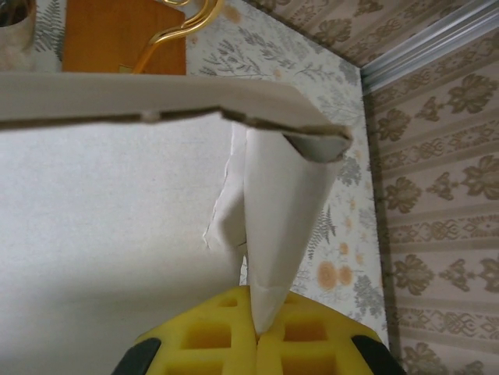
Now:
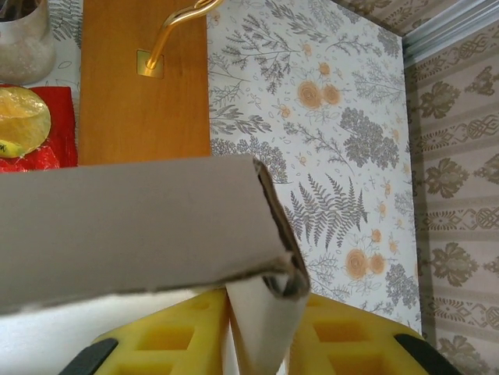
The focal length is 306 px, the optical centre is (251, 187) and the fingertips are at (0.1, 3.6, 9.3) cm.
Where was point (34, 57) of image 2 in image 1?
[13, 65]
